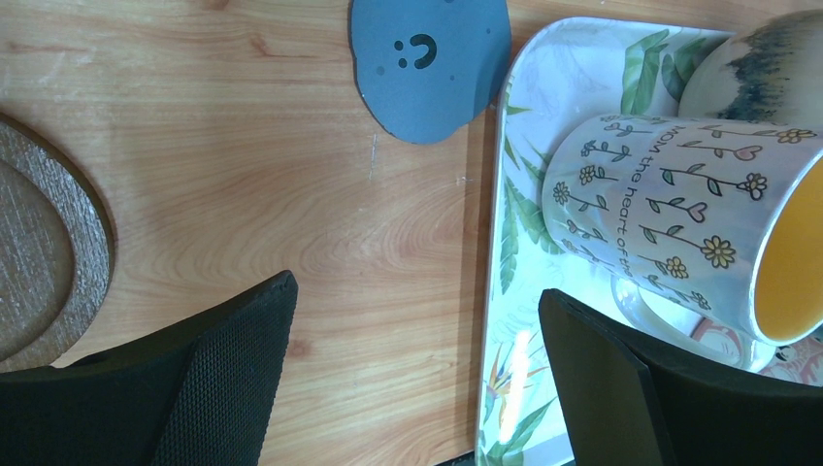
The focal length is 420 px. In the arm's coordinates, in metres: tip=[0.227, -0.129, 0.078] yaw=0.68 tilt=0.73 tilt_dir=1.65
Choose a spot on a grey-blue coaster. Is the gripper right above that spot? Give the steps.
Grey-blue coaster: at (430, 44)
Going straight down, the gripper lands at: (356, 237)
Gap right in the image ~ 0.037 m
Gap up in the image ~ 0.091 m
Image right, in the arm's axes = (cos(yaw), sin(yaw)) = (cos(0.68), sin(0.68)) = (0.778, 0.629)
Image up, in the arm's axes = (-sin(yaw), cos(yaw)) = (-0.629, 0.778)
Move = gap right * image right + gap up * image up = 0.037 * (0.778, 0.629) + 0.091 * (-0.629, 0.778) = (-0.028, 0.094) m
Target = tip + move = (0.227, -0.129) + (-0.028, 0.094) = (0.199, -0.035) m
Length of the move = sqrt((-0.028)**2 + 0.094**2) = 0.098 m
Lined up (within 0.02 m)? 0.098 >= 0.02, so no
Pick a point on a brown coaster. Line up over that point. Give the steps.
Brown coaster: at (55, 228)
Going straight down, the gripper lands at: (356, 237)
Gap right in the image ~ -0.114 m
Gap up in the image ~ 0.020 m
Image right, in the arm's axes = (cos(yaw), sin(yaw)) = (cos(0.68), sin(0.68)) = (0.778, 0.629)
Image up, in the arm's axes = (-sin(yaw), cos(yaw)) = (-0.629, 0.778)
Move = gap right * image right + gap up * image up = -0.114 * (0.778, 0.629) + 0.020 * (-0.629, 0.778) = (-0.101, -0.056) m
Target = tip + move = (0.227, -0.129) + (-0.101, -0.056) = (0.126, -0.185) m
Length of the move = sqrt((-0.101)**2 + (-0.056)**2) = 0.115 m
Lined up to begin with (within 0.02 m)? 0.115 >= 0.02, so no
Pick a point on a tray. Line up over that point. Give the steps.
Tray: at (573, 80)
Going straight down, the gripper lands at: (356, 237)
Gap right in the image ~ 0.127 m
Gap up in the image ~ 0.079 m
Image right, in the arm's axes = (cos(yaw), sin(yaw)) = (cos(0.68), sin(0.68)) = (0.778, 0.629)
Image up, in the arm's axes = (-sin(yaw), cos(yaw)) = (-0.629, 0.778)
Move = gap right * image right + gap up * image up = 0.127 * (0.778, 0.629) + 0.079 * (-0.629, 0.778) = (0.049, 0.141) m
Target = tip + move = (0.227, -0.129) + (0.049, 0.141) = (0.276, 0.012) m
Length of the move = sqrt(0.049**2 + 0.141**2) = 0.149 m
Lined up to begin with (within 0.02 m)? 0.149 >= 0.02, so no
